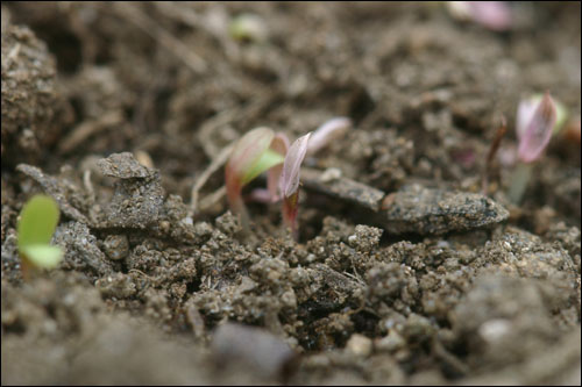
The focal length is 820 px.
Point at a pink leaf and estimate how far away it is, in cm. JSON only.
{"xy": [243, 164], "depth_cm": 10.4}
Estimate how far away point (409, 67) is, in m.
0.133
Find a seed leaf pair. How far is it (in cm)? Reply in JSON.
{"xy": [38, 233], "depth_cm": 8.9}
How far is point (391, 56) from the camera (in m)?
0.137
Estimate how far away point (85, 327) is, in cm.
8.3
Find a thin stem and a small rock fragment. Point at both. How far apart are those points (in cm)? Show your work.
Thin stem: pixel (519, 181), depth ≈ 11.7 cm
Small rock fragment: pixel (439, 212), depth ≈ 10.5 cm
Difference in the image plane ≈ 1.4 cm
Depth difference = 11.7 − 10.5 = 1.2 cm
Distance = √(difference in the image plane² + depth difference²) = √(1.4² + 1.2²) = 1.8 cm
